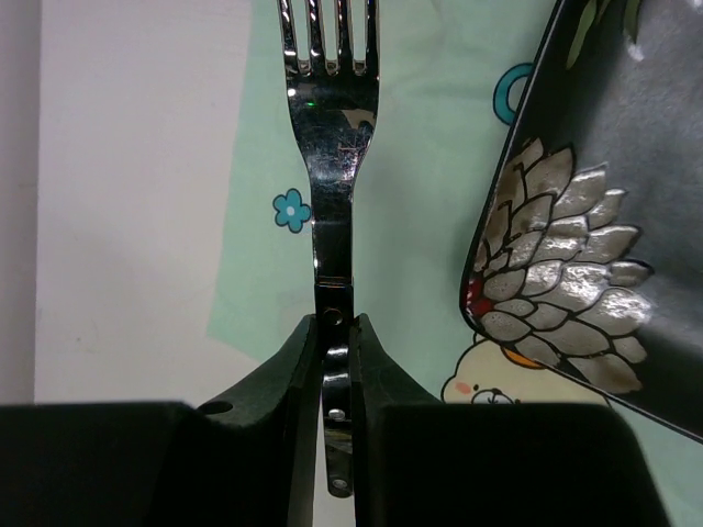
- Estimate depth: pixel 155,284. (in inches) Answer in JSON.
- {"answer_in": 12.5}
- Could you estimate how far pixel 636,92 is from the camera? (in inches) Answer in JSON.
- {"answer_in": 6.1}
- closest to cam between pixel 592,186 and pixel 203,49? Answer in JSON.
- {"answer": "pixel 592,186"}
- Need depth of pixel 202,256 from the camera. (in inches) Answer in JSON.
- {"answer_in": 11.3}
- Would pixel 679,277 be farther from the viewpoint than pixel 557,399? Answer in JSON.
- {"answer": false}
- Estimate the true distance between pixel 679,277 and pixel 592,186. (in inches) Answer in JSON.
- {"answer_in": 1.8}
- Measure the straight-line distance from pixel 557,399 to pixel 636,92. (in inches) Answer in JSON.
- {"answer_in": 5.0}
